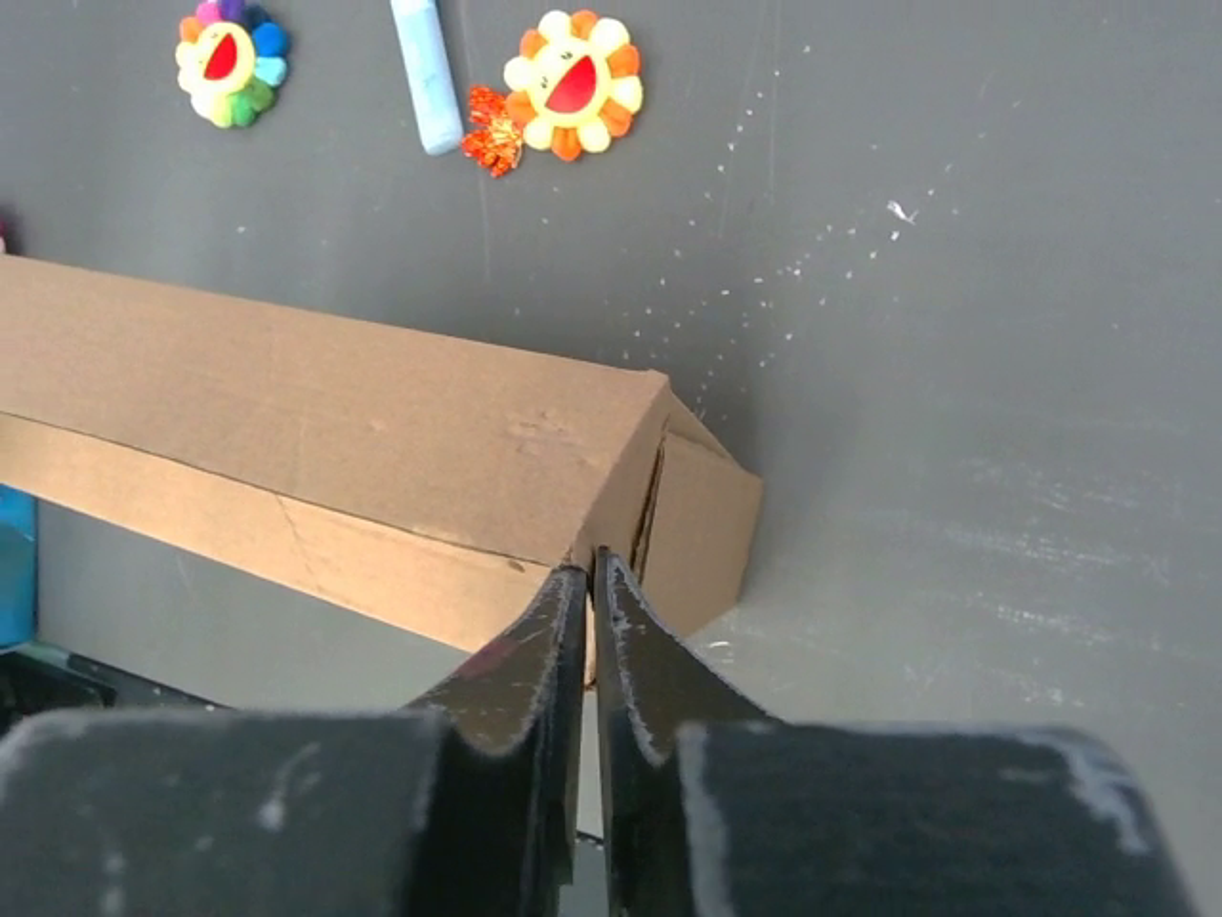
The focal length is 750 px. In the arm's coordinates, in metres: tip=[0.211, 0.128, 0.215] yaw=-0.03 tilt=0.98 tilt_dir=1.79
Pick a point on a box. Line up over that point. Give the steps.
Box: at (401, 476)
Going straight down, the gripper lands at: (680, 550)
Offset right in the image: about -0.045 m
Offset up in the image: about 0.019 m
Image right, in the arm's axes = (cos(yaw), sin(yaw)) = (cos(-0.03), sin(-0.03)) = (1.000, -0.030)
Image up, in the arm's axes = (-sin(yaw), cos(yaw)) = (0.030, 1.000)
Move = offset right * image right + offset up * image up = -0.045 * (1.000, -0.030) + 0.019 * (0.030, 1.000) = (-0.044, 0.020) m
Goal = tip + move = (0.211, 0.128) + (-0.044, 0.020) = (0.167, 0.148) m
Distance to move = sqrt((-0.044)^2 + 0.020^2) = 0.048 m
Lined up before the move (within 0.02 m)? 0.048 >= 0.02, so no
